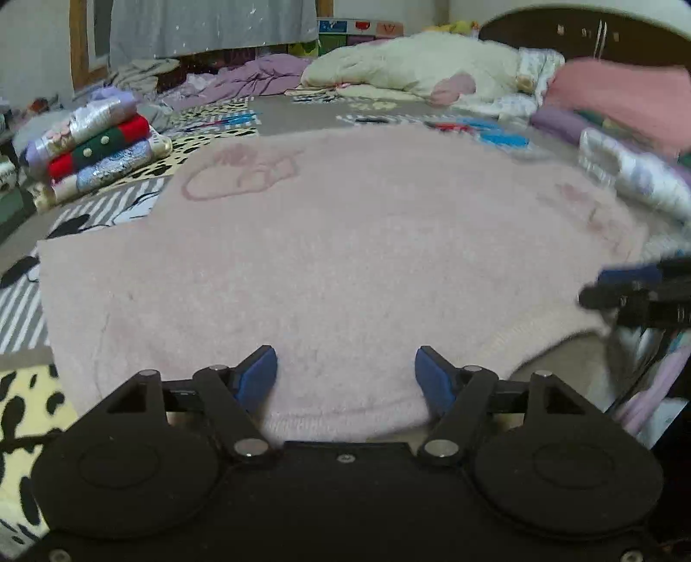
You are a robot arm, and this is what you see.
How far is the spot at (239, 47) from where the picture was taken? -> About 128.0 centimeters.
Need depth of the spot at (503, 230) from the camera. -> Close to 24.1 centimeters.
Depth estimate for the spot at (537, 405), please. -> It's 6.7 centimeters away.
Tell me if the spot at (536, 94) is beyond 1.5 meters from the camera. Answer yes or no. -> No
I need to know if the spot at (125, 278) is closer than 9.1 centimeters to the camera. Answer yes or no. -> No
